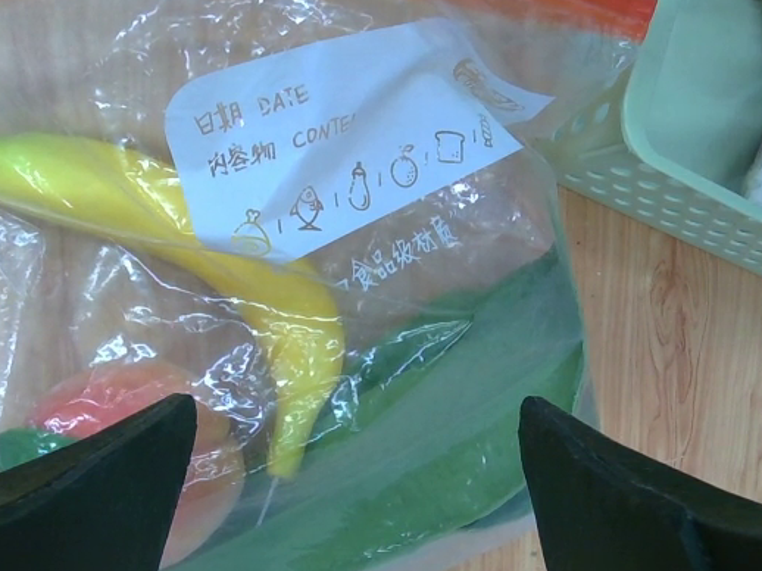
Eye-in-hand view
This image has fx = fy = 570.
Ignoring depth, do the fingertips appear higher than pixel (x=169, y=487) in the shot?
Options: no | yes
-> yes
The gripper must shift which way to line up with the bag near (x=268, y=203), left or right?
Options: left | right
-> left
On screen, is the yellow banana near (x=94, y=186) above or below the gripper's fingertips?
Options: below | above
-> above
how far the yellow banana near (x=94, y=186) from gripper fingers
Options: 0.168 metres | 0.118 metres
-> 0.118 metres
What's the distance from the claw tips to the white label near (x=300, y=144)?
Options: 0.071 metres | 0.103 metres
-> 0.071 metres
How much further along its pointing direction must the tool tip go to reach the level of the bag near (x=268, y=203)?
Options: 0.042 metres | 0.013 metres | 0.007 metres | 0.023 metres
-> 0.042 metres
